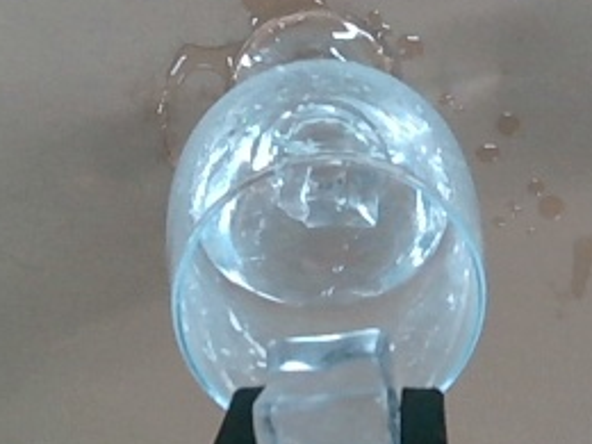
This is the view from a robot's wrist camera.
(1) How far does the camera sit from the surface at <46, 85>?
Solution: 365 millimetres
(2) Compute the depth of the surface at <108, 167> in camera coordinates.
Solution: 377 millimetres
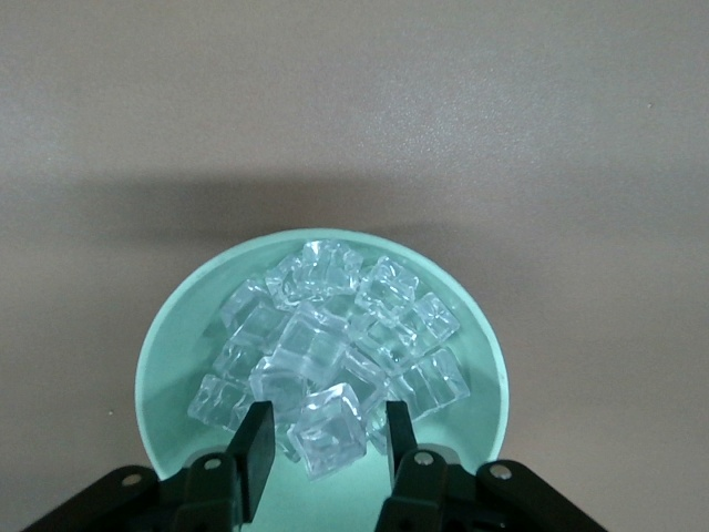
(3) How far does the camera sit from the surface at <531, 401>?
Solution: 211 millimetres
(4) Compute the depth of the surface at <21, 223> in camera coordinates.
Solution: 193 millimetres
